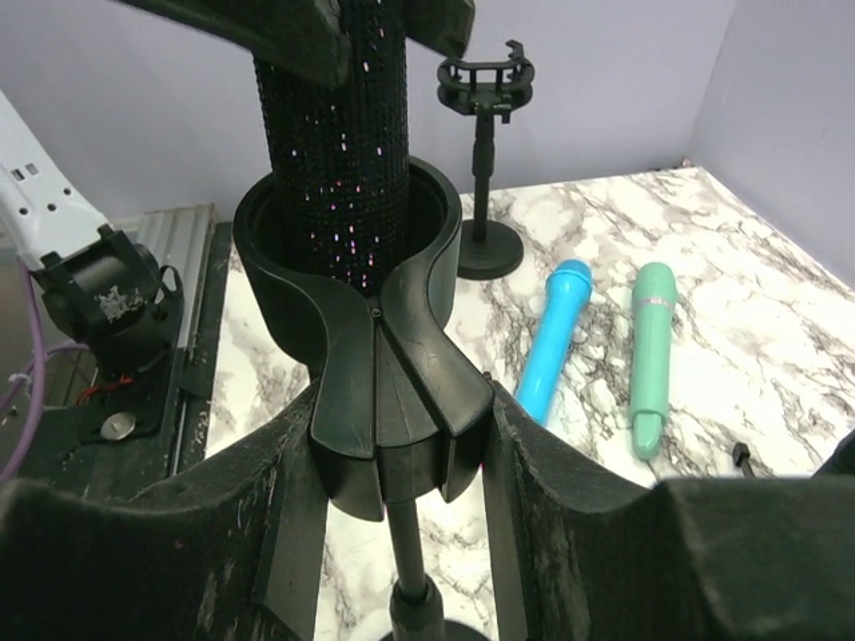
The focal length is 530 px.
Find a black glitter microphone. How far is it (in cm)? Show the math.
Position in the image: (337, 140)
Edges: (269, 150), (407, 147)
Size in the image = sqrt((407 - 269)^2 + (150 - 147)^2) = 138 px
Actual size ≈ 3.5 cm
Distance from the camera = focal length * actual size / size in the image = 530 * 3.5 / 138 = 13.4 cm
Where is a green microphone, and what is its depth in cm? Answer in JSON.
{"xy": [655, 293], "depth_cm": 53.9}
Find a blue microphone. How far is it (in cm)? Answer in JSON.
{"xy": [568, 286], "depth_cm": 54.4}
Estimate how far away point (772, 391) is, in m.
0.495
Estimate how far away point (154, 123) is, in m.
0.657
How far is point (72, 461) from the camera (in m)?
0.453
